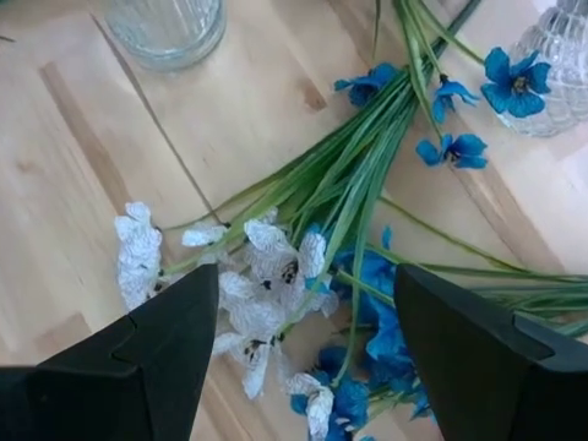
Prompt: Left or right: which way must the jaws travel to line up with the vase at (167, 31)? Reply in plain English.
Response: For the vase at (167, 31), it's left.

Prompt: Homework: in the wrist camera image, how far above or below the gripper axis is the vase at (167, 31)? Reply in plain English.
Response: That's 7.5 centimeters up, gripper frame.

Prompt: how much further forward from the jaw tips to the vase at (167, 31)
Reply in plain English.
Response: 13.2 centimeters.

